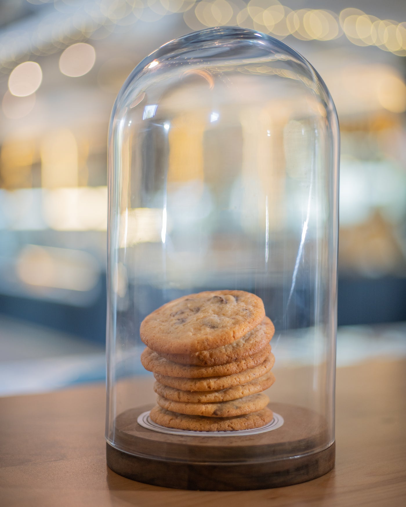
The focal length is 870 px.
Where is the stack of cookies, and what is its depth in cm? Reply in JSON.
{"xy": [210, 361], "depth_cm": 56.2}
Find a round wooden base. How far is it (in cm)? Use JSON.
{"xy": [224, 454], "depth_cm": 54.1}
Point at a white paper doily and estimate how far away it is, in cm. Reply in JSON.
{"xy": [186, 432], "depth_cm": 56.5}
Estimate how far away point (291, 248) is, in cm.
65.2
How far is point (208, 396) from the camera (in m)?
0.566
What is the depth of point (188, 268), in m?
0.663
